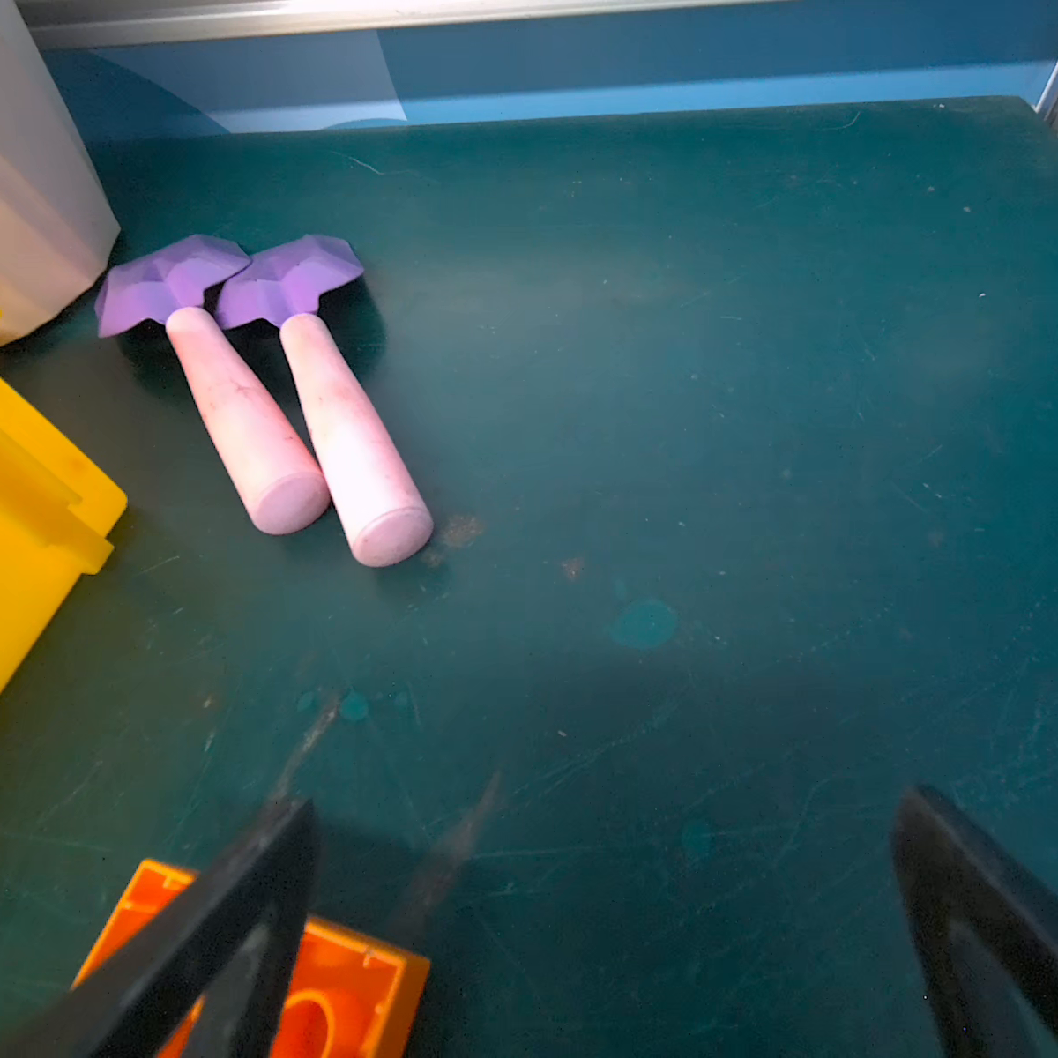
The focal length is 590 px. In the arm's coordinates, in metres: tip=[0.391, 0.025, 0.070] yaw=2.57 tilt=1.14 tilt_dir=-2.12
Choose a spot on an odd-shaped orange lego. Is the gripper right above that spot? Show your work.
Odd-shaped orange lego: pixel (355, 989)
Where the gripper would land: (589, 884)
Gap right in the picture ~ -0.044 m
Gap up in the picture ~ -0.018 m
Picture right, in the arm's axes = (cos(yaw), sin(yaw)) = (cos(2.57), sin(2.57)) = (-0.841, 0.541)
Picture up, in the arm's axes = (-sin(yaw), cos(yaw)) = (-0.541, -0.841)
Move = gap right * picture right + gap up * picture up = -0.044 * (-0.841, 0.541) + (-0.018) * (-0.541, -0.841) = (0.047, -0.009) m
Target = tip + move = (0.391, 0.025) + (0.047, -0.009) = (0.438, 0.016) m
Distance to move = sqrt(0.047**2 + (-0.009)**2) = 0.048 m
Lined up (within 0.02 m)? 0.048 >= 0.02, so no
